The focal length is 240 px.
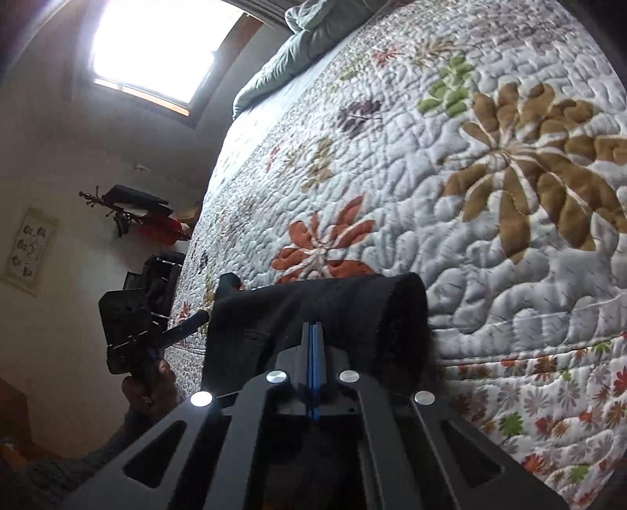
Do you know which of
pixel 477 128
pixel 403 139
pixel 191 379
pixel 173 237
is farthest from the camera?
pixel 173 237

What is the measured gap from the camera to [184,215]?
2551mm

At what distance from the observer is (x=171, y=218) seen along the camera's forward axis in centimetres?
221.5

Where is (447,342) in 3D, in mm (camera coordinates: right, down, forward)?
(71, 39, 110)

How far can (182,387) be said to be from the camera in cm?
53.3

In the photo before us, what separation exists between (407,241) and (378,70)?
0.885ft

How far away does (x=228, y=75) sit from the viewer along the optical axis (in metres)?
1.502

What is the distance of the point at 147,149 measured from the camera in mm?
2093

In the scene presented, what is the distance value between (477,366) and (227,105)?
8.195 ft

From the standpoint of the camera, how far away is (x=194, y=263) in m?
0.802

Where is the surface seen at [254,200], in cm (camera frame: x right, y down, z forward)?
(-11.5, -13.3, 45.2)

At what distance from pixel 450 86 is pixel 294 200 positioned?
9.00 inches

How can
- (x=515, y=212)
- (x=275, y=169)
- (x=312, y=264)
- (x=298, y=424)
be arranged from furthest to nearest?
(x=275, y=169)
(x=312, y=264)
(x=515, y=212)
(x=298, y=424)

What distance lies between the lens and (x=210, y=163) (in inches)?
97.23

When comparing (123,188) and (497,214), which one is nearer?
(497,214)

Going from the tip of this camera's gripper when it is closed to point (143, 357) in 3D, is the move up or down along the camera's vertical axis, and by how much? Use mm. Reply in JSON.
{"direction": "down", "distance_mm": 87}

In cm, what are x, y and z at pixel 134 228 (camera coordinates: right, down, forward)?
(-199.6, -43.5, 212.3)

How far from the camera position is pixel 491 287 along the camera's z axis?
9.5 cm

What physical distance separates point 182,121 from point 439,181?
272.2 centimetres

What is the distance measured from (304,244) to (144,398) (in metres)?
0.317

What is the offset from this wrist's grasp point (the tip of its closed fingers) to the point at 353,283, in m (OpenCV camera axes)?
(0.022, -0.027, 0.011)

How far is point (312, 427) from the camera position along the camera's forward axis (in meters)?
0.067

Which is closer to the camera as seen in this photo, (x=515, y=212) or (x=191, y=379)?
(x=515, y=212)

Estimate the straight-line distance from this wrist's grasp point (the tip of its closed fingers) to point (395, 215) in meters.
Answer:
0.094

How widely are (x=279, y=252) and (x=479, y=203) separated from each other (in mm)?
224

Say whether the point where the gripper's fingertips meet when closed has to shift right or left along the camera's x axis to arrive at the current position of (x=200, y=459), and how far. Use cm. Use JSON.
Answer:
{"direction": "left", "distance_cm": 3.2}

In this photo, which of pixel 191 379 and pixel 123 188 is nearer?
pixel 191 379
